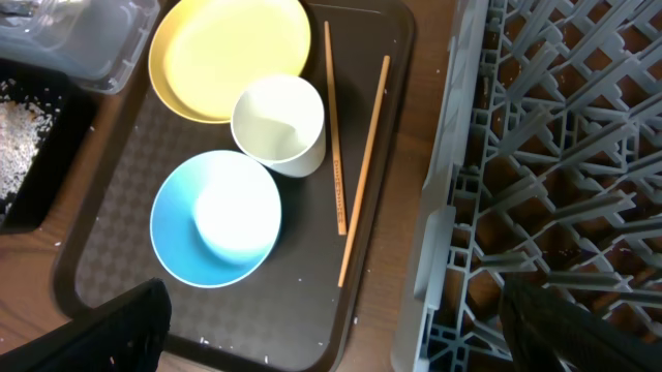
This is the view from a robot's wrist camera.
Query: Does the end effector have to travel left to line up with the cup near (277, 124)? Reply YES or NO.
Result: YES.
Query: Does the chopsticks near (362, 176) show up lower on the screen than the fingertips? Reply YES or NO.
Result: NO.
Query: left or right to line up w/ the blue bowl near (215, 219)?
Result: The blue bowl near (215, 219) lies to the gripper's left.
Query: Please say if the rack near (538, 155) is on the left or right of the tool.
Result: For alignment with the rack near (538, 155), the direction of travel is right.
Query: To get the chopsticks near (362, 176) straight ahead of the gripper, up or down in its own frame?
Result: In gripper coordinates, pointing straight at the chopsticks near (362, 176) requires the gripper to move down.
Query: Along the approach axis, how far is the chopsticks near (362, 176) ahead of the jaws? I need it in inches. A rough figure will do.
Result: In the gripper's forward direction, the gap from the tips to the chopsticks near (362, 176) measures 9 inches.
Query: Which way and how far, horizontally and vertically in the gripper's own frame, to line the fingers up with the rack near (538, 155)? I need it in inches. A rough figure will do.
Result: Aligning the claw with the rack near (538, 155) in the end effector's frame takes 7 inches right and 1 inch down.
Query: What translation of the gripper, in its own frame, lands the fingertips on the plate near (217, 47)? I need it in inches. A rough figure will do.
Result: In gripper coordinates, the offset from the fingertips to the plate near (217, 47) is 5 inches left, 2 inches up and 14 inches forward.
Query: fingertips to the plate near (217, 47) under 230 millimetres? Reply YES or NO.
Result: NO.
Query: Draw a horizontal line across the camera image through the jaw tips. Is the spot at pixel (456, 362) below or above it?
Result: In the camera image, the spot at pixel (456, 362) is below the jaw tips.
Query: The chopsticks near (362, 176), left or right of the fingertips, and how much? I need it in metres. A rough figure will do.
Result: With respect to the gripper tips, the lateral displacement of the chopsticks near (362, 176) is 0.03 metres right.
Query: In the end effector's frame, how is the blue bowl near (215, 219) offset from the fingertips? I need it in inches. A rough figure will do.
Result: Measured from the fingertips in the end effector's frame, the blue bowl near (215, 219) lies 4 inches left, 4 inches down and 9 inches forward.
